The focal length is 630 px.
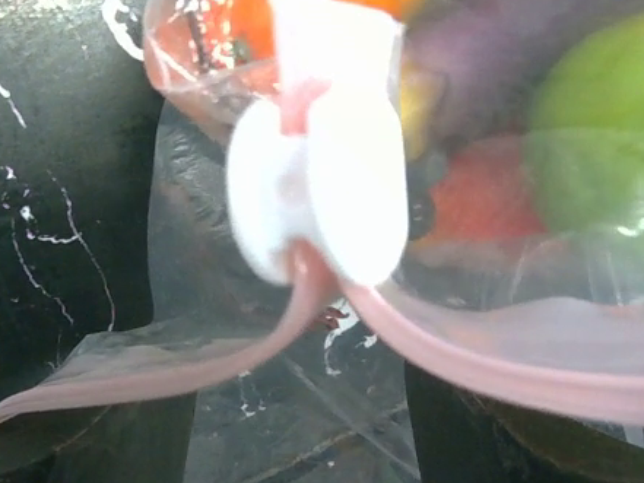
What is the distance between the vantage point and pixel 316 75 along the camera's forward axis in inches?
4.08

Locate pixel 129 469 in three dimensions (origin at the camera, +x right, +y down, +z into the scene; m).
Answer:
(-0.028, 0.033, 0.090)

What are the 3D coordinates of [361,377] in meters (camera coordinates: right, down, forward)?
(0.017, 0.059, 0.272)

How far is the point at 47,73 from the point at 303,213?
13.9cm

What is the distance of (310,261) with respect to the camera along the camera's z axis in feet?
0.327

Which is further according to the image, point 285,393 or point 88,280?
point 285,393

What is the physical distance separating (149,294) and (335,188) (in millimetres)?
146

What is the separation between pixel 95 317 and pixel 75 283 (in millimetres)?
14

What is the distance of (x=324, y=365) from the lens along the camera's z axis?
0.262m

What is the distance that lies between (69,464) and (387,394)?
0.725 feet

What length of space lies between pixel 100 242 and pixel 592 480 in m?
0.186

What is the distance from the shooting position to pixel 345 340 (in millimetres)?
264

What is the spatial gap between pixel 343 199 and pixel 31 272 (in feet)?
0.490

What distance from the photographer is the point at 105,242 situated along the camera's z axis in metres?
0.215

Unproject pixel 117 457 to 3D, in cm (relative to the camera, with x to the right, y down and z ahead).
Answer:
(-2.8, 2.9, 8.4)

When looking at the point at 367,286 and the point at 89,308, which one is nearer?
the point at 367,286

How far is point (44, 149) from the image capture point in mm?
201

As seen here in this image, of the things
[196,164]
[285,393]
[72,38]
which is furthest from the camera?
[285,393]

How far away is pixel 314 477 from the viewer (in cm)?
27.1

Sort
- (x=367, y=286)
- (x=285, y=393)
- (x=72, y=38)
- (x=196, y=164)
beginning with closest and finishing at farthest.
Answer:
(x=367, y=286) < (x=72, y=38) < (x=196, y=164) < (x=285, y=393)

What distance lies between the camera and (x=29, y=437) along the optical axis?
0.267 ft

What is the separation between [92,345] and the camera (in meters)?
0.216

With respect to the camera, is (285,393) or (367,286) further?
(285,393)
